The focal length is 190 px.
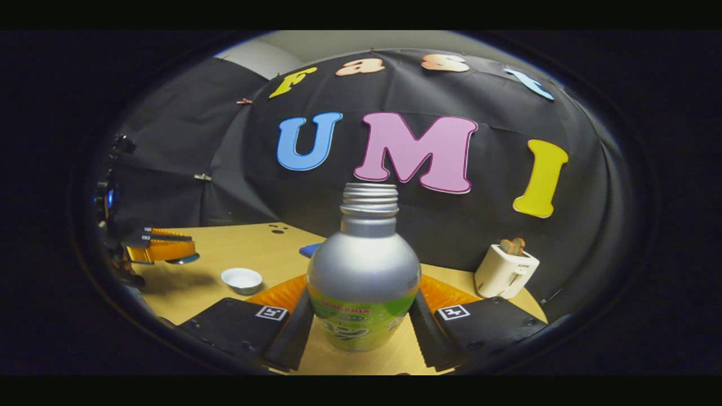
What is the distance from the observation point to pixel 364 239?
8.6 cm

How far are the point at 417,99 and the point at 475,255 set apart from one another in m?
0.616

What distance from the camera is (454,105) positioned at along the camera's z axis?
16.35 inches

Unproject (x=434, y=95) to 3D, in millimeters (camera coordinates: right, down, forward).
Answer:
(234, -417, 431)

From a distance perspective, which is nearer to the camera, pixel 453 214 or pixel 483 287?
pixel 483 287

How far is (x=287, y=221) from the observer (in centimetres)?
76.1

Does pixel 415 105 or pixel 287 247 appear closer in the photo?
pixel 415 105

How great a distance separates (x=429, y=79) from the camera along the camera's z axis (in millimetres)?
421

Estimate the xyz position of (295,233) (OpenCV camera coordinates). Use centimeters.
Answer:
(-29.2, 12.0, 73.4)

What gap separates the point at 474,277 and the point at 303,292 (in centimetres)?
60.9

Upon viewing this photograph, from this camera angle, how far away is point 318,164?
0.632 metres

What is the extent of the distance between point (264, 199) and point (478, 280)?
35.94 inches

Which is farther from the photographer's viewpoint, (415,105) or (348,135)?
(348,135)

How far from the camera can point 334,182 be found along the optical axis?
0.637 meters

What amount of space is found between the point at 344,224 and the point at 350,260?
21 millimetres

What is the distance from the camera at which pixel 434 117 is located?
451 millimetres

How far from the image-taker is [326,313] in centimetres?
8.4

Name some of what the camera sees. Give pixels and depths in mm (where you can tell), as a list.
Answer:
- open white teacup [242,279]: 283 mm
- aluminium water bottle [364,276]
- wooden table [248,248]: 496 mm
